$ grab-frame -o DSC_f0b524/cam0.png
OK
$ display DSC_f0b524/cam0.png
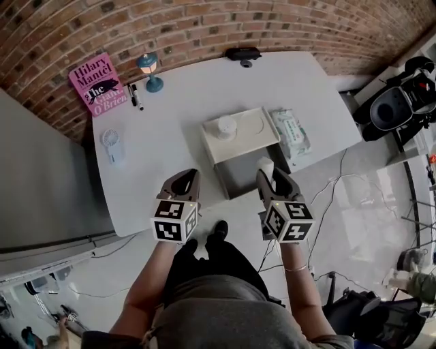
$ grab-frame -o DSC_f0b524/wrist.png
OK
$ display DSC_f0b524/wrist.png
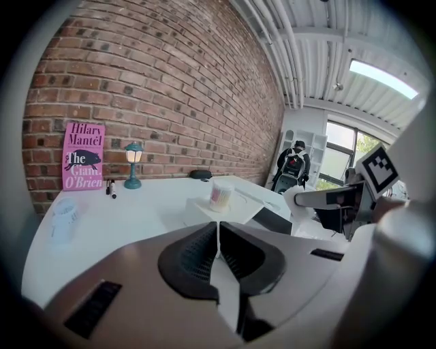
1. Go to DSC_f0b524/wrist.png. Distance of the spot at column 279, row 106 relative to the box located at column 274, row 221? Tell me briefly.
242.3 cm or so.
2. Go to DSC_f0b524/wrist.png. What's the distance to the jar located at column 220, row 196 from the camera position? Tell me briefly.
24.3 cm from the camera.
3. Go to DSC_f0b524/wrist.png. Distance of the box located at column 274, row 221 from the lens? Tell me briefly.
Estimated at 31.5 cm.
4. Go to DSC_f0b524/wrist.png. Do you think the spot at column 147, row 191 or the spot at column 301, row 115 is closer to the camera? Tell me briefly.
Looks like the spot at column 147, row 191.
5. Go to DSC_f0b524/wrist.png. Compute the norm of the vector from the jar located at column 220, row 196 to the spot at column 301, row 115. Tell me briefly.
Estimated: 306.7 cm.
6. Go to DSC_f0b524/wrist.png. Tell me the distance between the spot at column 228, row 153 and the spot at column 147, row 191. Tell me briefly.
73.1 cm or so.
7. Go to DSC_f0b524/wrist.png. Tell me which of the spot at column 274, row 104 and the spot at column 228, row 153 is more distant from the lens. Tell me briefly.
My answer is the spot at column 274, row 104.
